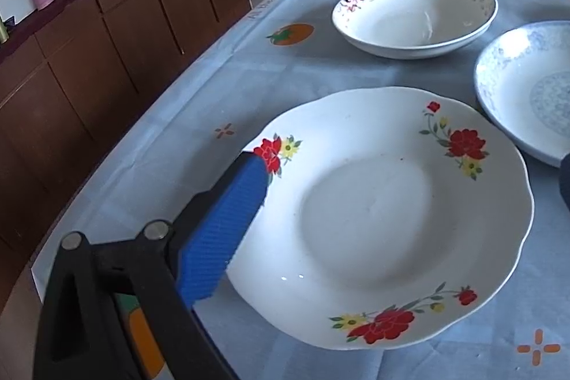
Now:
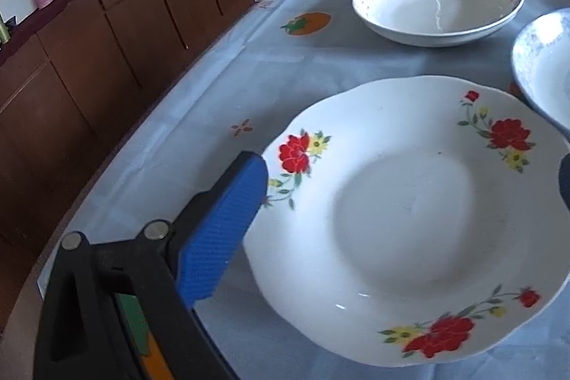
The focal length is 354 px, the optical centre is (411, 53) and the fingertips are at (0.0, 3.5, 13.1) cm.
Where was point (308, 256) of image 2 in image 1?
[274, 248]
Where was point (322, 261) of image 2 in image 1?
[286, 254]
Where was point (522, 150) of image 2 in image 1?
[477, 159]
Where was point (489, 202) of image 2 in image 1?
[443, 206]
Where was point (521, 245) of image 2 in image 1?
[469, 248]
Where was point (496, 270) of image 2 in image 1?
[442, 269]
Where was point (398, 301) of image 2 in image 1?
[350, 292]
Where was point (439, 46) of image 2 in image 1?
[411, 58]
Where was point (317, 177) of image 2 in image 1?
[286, 178]
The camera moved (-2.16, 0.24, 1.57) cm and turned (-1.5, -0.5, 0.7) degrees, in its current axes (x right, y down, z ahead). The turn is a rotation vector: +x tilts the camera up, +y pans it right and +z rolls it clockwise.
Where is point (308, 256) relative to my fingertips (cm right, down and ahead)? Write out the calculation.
Match in image 1: (274, 248)
Lens distortion: too large to triangulate
Estimated depth: about 15.5 cm
Right of the camera: about -5.3 cm
Down from the camera: about 10.4 cm
From the fingertips = (right, down, depth) - fingertips = (-5.3, 10.4, 15.5) - (0.0, 3.5, 13.1) = (-5.3, 6.9, 2.4) cm
Between the fingers? no
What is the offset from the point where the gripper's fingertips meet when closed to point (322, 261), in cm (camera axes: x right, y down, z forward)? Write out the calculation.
Match in image 1: (286, 254)
Lens distortion: too large to triangulate
Estimated depth: about 15.5 cm
Right of the camera: about -4.5 cm
Down from the camera: about 10.7 cm
From the fingertips = (right, down, depth) - fingertips = (-4.5, 10.7, 15.5) - (0.0, 3.5, 13.1) = (-4.5, 7.2, 2.4) cm
Between the fingers? no
